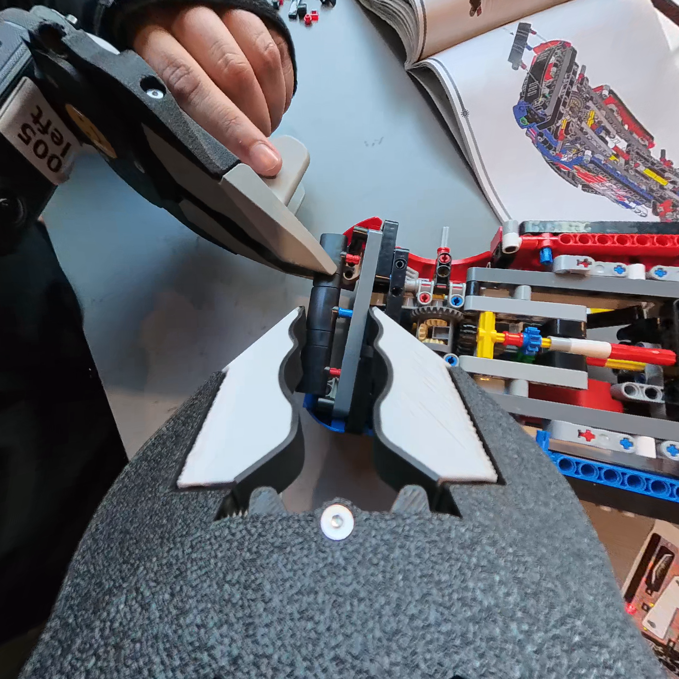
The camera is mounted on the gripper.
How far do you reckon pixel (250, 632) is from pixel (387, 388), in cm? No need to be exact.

6 centimeters

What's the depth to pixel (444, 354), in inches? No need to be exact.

6 inches

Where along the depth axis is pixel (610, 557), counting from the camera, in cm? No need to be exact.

17 centimeters

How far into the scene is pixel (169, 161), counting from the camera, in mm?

132 millimeters

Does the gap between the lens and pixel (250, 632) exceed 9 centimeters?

no

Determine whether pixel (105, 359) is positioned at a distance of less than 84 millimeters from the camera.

no

